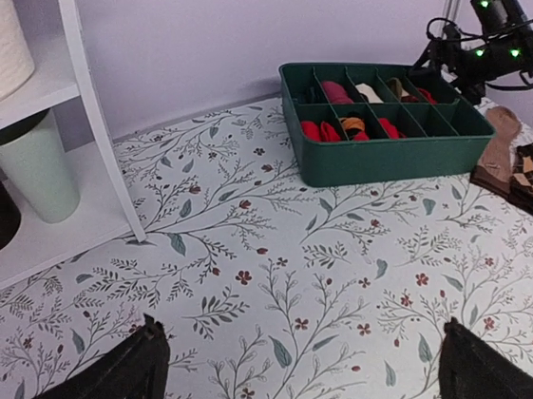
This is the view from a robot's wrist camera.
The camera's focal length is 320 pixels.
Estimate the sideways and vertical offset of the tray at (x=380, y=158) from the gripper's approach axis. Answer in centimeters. right by 10.1 centimeters / down by 6.1 centimeters
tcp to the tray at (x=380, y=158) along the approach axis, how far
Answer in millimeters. around 320 millimeters
